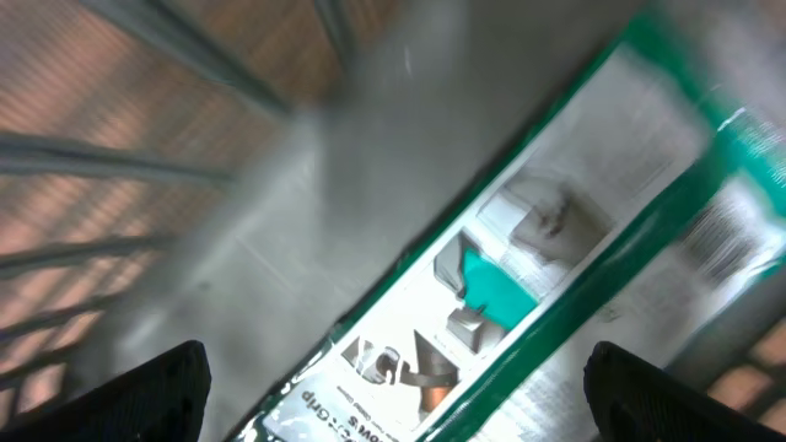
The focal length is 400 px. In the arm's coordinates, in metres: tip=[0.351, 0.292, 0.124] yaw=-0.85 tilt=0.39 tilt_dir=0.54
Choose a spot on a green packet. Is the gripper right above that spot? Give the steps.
Green packet: pixel (615, 233)
Where the gripper would land: (378, 275)
Error right in the picture ≈ 0.111 m
Error up in the picture ≈ 0.022 m
Picture right, in the arm's axes = (cos(yaw), sin(yaw)) = (cos(-0.85), sin(-0.85)) = (0.660, -0.751)
Picture up, in the arm's axes = (-sin(yaw), cos(yaw)) = (0.751, 0.660)
Move = error right * picture right + error up * picture up = 0.111 * (0.660, -0.751) + 0.022 * (0.751, 0.660) = (0.090, -0.069) m
Goal = tip + move = (0.351, 0.292) + (0.090, -0.069) = (0.441, 0.223) m
Distance to move = sqrt(0.090^2 + (-0.069)^2) = 0.113 m
Lined up (within 0.02 m)? 0.113 >= 0.02, so no
